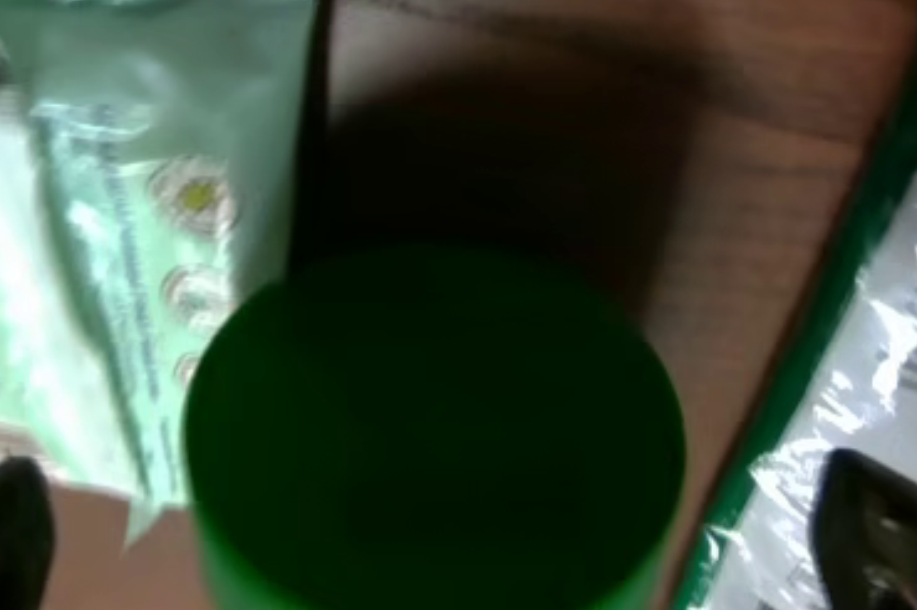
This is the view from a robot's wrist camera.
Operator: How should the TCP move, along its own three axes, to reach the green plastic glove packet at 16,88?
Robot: Move 4.9cm left, 4.6cm up and 2.4cm forward.
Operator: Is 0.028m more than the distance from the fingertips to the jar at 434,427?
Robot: yes
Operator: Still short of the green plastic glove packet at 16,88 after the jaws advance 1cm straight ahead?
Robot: yes
